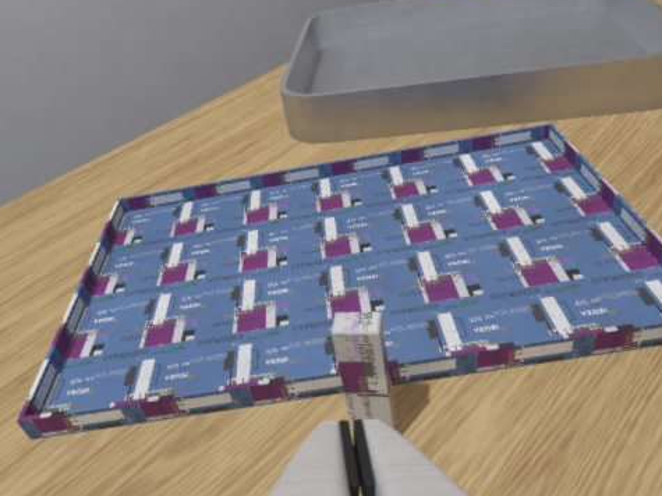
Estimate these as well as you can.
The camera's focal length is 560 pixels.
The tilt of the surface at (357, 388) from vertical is 0 degrees.
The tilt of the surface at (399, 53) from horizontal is 0 degrees.
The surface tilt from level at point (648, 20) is 90 degrees.
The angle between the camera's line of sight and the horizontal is 37 degrees.
